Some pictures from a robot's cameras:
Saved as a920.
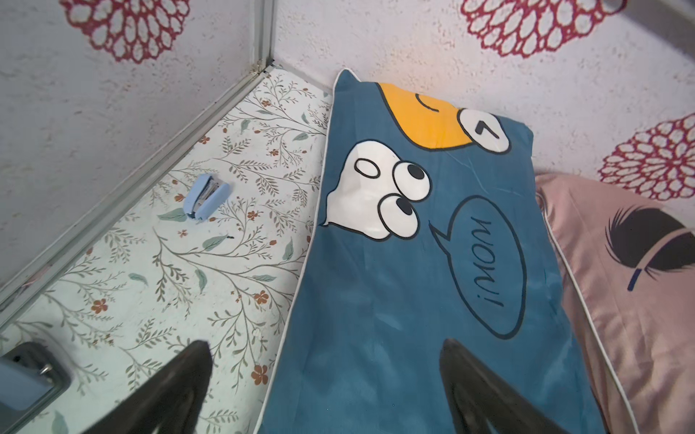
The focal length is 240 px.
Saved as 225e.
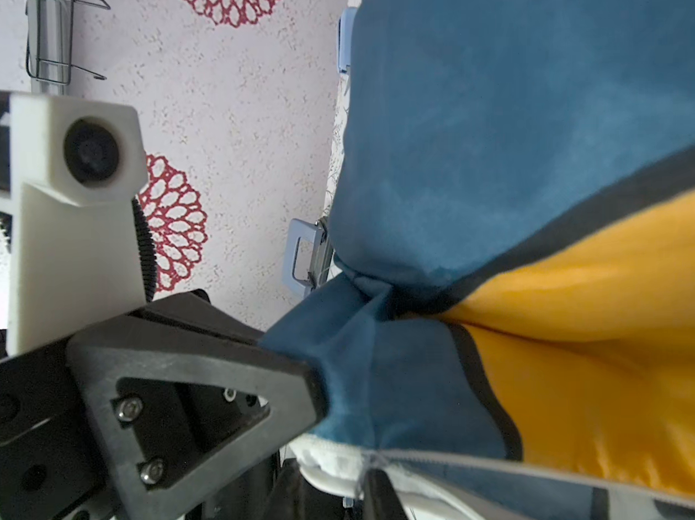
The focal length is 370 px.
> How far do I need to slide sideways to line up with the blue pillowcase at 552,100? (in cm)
3.6 centimetres to the right to line up with the blue pillowcase at 552,100.
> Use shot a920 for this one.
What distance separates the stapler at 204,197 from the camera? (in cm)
31.4 centimetres.
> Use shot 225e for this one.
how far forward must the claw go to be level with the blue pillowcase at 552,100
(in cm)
Around 0.5 centimetres forward.
